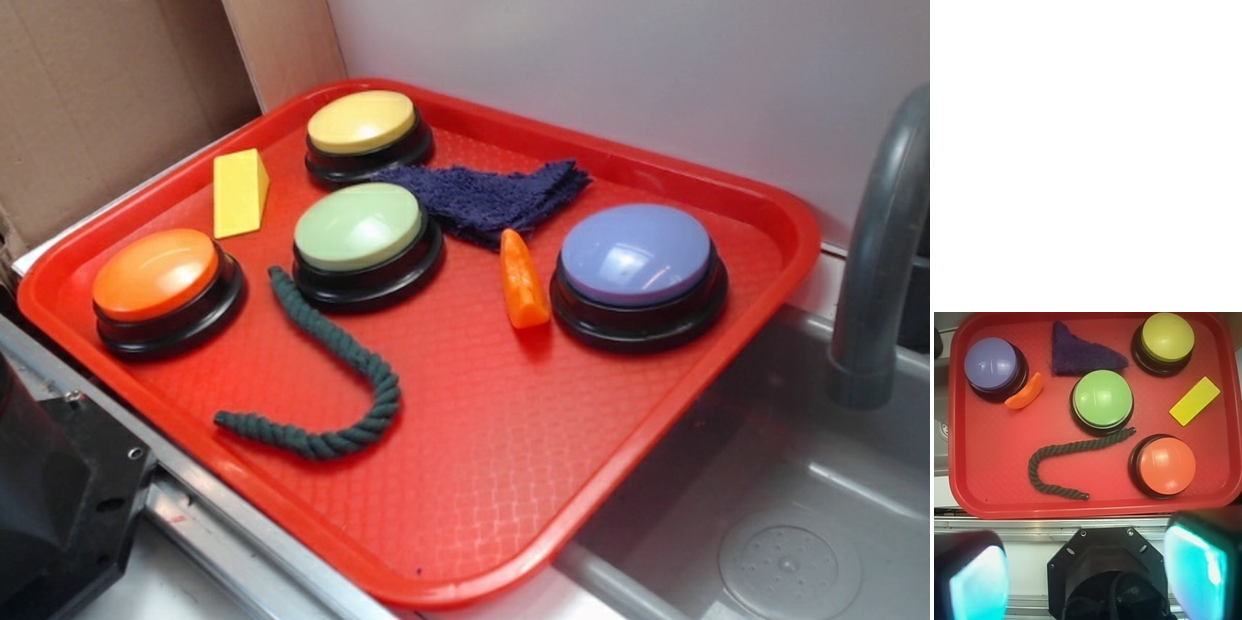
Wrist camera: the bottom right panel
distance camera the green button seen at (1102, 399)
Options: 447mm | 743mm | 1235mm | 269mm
269mm
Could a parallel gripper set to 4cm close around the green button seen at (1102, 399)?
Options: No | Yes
No
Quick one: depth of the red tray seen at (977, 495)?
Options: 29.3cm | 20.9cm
29.3cm
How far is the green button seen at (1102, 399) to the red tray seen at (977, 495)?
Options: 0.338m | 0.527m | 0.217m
0.217m
